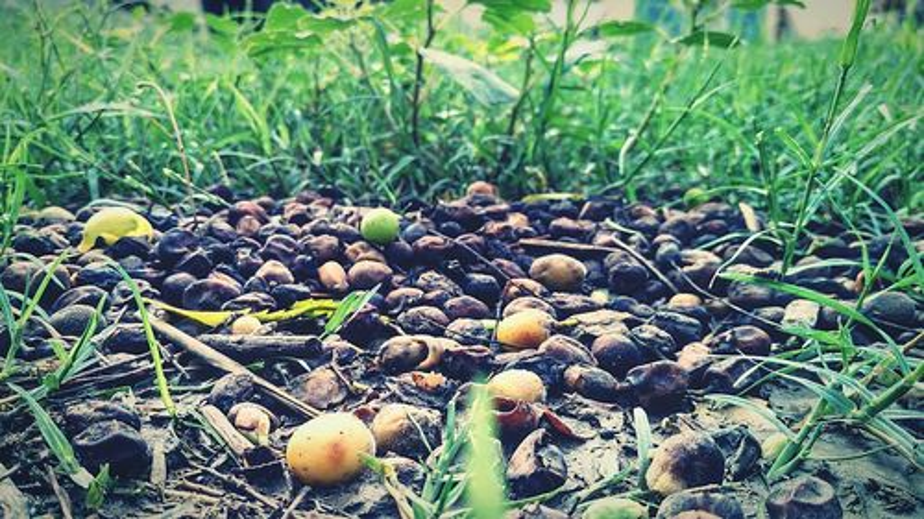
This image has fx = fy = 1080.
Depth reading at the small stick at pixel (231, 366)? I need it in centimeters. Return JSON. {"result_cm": 26.8}
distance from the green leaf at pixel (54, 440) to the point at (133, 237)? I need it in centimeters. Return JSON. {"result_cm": 11.7}
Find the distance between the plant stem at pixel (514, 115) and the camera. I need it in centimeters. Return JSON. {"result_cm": 42.8}
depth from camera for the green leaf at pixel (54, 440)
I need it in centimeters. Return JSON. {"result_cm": 22.0}
